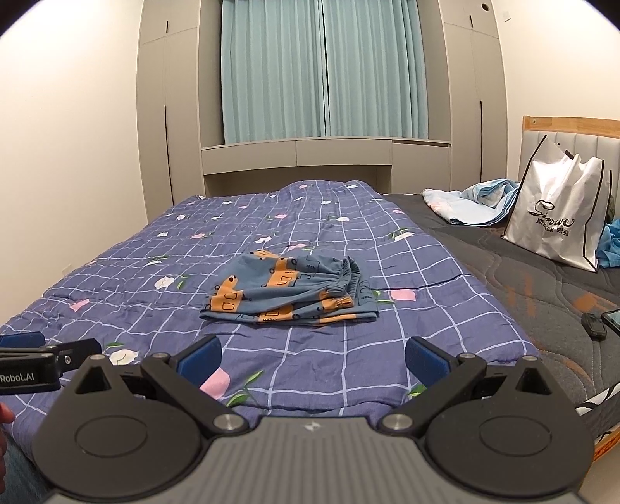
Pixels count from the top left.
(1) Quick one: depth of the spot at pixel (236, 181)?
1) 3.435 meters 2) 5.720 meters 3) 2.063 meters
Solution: 3)
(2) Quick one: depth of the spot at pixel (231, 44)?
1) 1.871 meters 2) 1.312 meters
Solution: 1)
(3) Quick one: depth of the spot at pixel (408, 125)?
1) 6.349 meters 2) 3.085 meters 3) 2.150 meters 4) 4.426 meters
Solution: 3)
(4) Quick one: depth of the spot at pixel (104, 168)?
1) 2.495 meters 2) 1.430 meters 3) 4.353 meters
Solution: 2)
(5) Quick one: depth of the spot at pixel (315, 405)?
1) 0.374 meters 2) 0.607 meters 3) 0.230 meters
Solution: 3)
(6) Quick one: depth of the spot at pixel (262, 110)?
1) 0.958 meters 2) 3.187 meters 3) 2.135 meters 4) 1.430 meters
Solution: 3)
